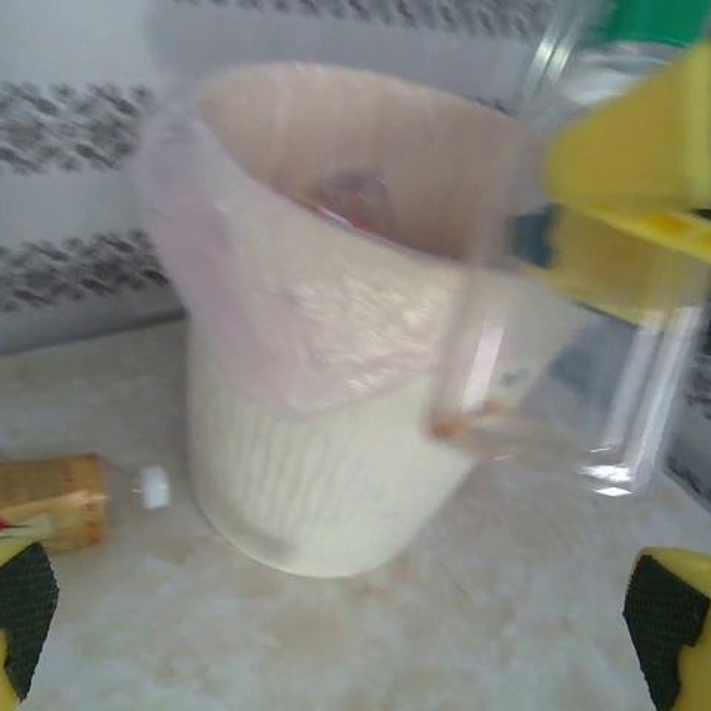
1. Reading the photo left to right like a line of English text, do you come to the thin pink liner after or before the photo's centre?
before
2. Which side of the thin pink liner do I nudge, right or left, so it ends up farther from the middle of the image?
right
